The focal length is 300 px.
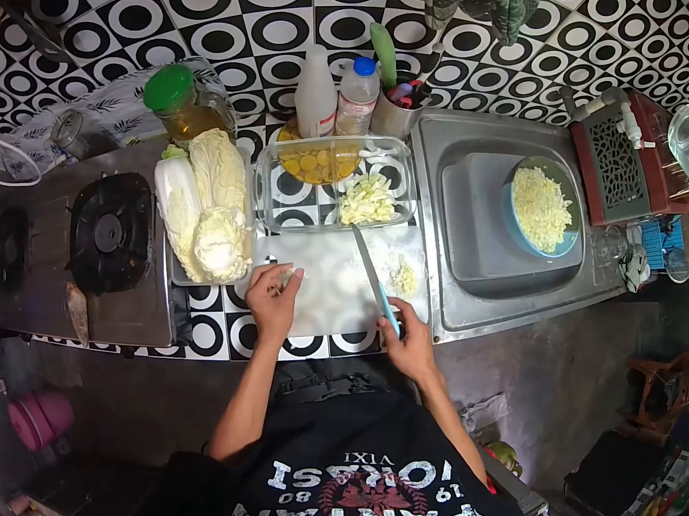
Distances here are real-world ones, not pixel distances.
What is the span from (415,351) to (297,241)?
11.77 inches

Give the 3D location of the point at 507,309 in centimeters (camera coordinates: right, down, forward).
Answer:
(36.1, 11.6, 58.6)

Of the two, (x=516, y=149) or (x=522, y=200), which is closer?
(x=522, y=200)

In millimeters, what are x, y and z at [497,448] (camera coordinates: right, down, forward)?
(846, 1049, 1236)

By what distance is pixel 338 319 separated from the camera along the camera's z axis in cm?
56.5

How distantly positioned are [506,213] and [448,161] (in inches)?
7.83

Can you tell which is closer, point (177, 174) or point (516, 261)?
point (177, 174)

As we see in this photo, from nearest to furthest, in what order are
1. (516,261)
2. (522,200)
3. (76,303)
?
(76,303), (522,200), (516,261)

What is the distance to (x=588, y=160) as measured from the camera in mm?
579

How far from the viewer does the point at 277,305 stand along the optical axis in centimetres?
43.1

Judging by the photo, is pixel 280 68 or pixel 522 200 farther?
pixel 522 200

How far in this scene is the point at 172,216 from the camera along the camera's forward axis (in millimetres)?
390

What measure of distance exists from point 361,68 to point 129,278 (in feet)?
1.674

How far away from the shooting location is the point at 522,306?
1.942 ft

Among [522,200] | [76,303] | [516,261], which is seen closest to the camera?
[76,303]

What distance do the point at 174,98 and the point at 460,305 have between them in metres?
0.634

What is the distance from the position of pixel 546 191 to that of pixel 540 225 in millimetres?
87

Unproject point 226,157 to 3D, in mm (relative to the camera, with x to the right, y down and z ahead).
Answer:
(-182, -155, 420)

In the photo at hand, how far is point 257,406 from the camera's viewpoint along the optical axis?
1.274ft

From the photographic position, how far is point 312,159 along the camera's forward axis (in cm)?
57.0

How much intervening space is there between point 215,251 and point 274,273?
3.87 inches

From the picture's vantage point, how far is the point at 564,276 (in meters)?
0.658

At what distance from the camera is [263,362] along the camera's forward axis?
1.339ft
